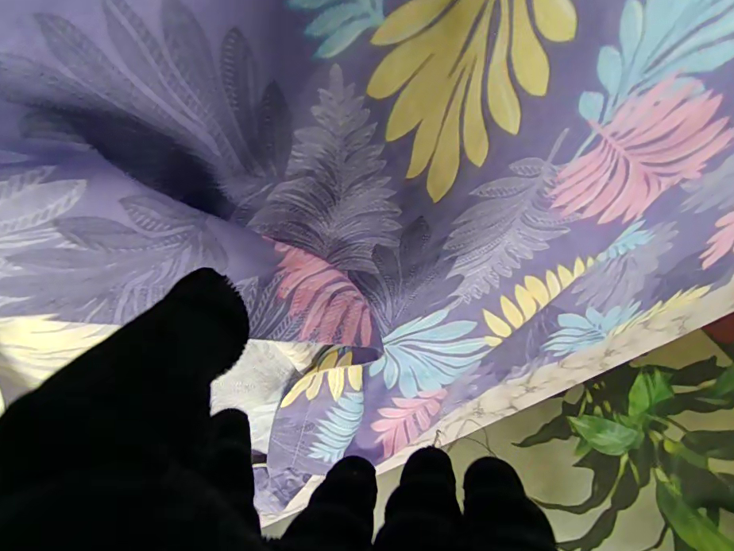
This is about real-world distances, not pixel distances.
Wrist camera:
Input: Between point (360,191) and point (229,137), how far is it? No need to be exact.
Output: Approx. 6 cm.
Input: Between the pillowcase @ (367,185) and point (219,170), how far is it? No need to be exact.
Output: Approx. 6 cm.
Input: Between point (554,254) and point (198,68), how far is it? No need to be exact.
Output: Approx. 20 cm.
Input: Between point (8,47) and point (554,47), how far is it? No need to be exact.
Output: Approx. 17 cm.
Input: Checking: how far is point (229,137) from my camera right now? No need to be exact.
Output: Approx. 14 cm.
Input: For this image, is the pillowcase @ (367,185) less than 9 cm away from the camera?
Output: No.
